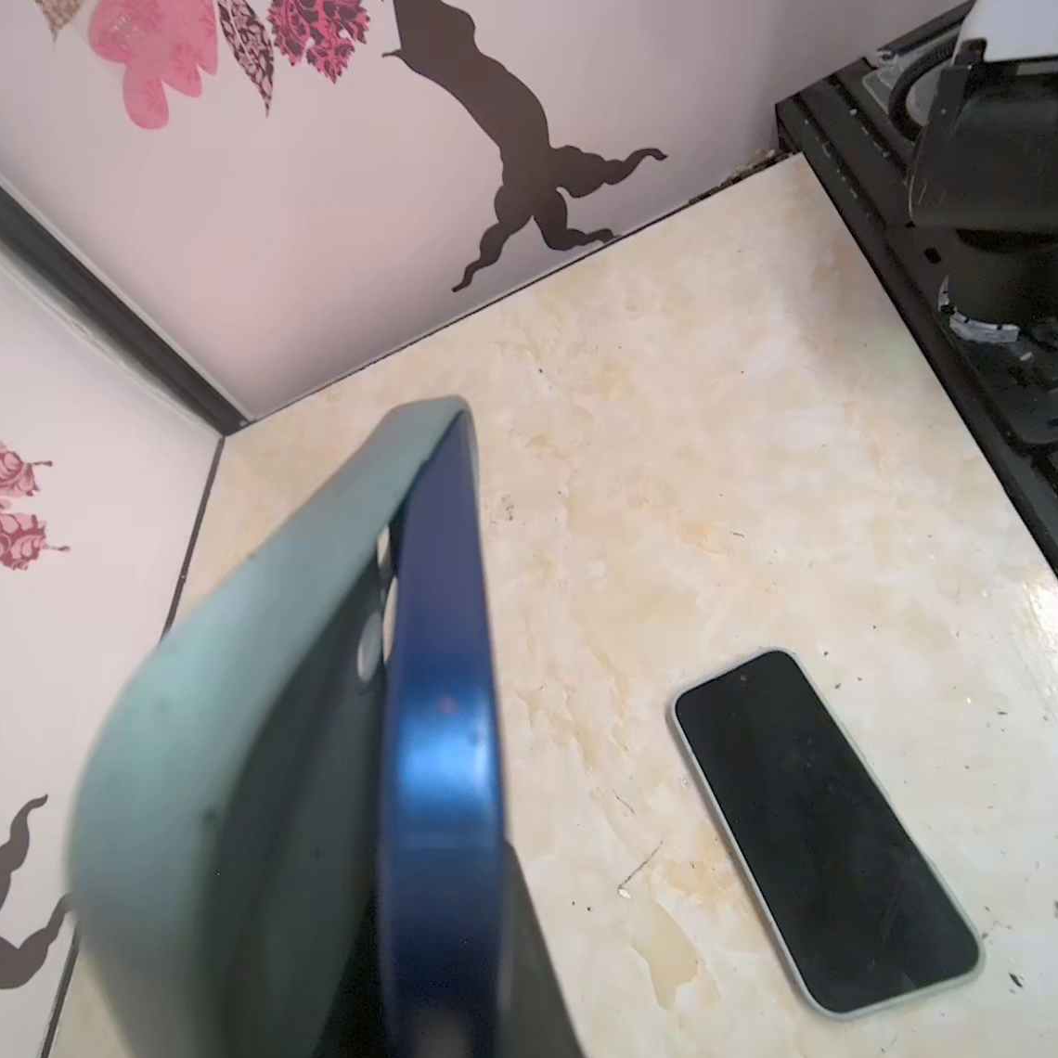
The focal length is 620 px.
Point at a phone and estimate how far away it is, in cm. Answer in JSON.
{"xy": [877, 937], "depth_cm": 27.0}
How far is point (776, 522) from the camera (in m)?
0.39
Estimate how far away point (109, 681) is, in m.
0.66
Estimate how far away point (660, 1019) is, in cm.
30.3
